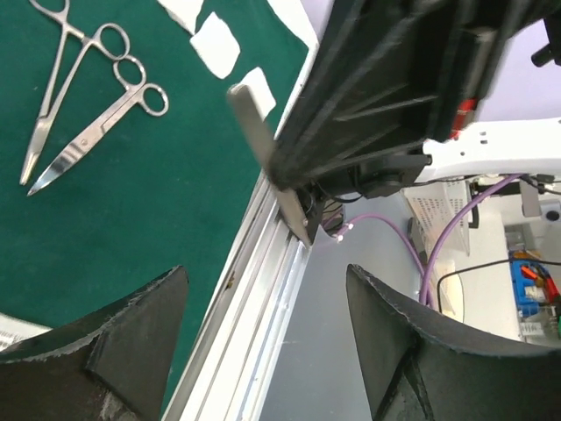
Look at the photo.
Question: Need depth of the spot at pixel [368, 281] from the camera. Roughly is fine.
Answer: 5 in or so.

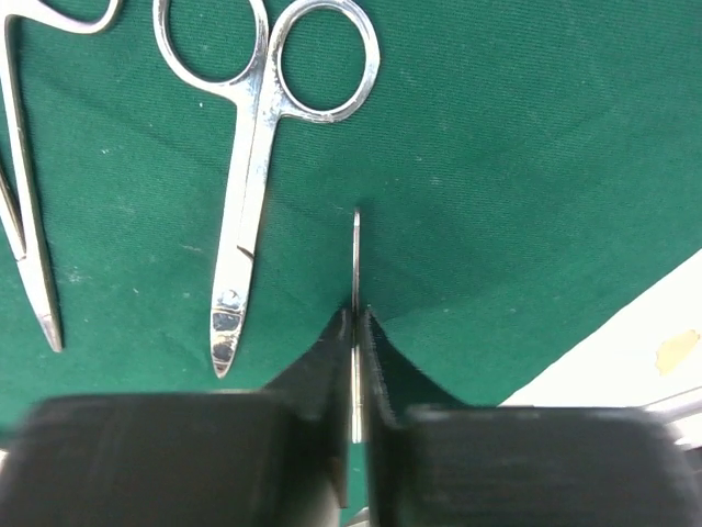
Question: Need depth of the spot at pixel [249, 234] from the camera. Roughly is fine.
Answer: 5 in or so.

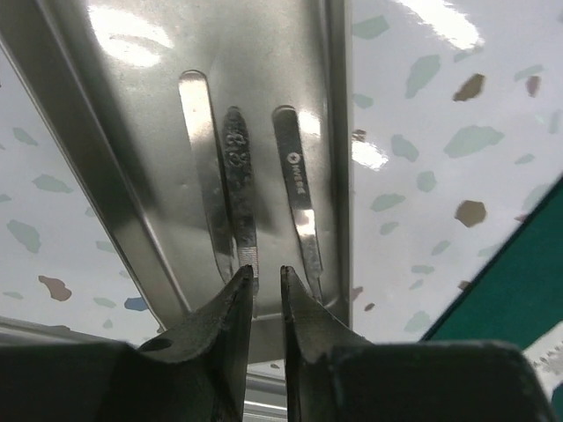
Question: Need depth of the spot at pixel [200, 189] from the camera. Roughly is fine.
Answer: 6 in or so.

